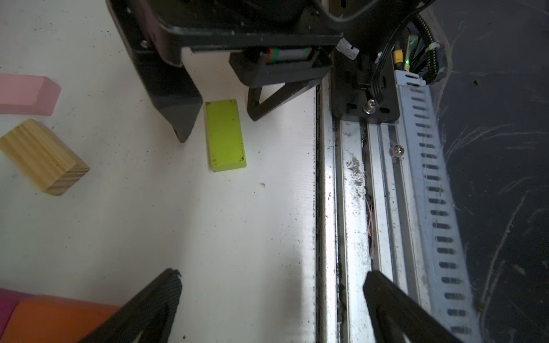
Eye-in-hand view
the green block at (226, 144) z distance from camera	16.5 cm.
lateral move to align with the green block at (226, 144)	4.1 cm to the left.
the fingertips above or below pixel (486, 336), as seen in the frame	Above.
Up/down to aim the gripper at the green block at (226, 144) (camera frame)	Up.
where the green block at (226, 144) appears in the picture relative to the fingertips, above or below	Above.
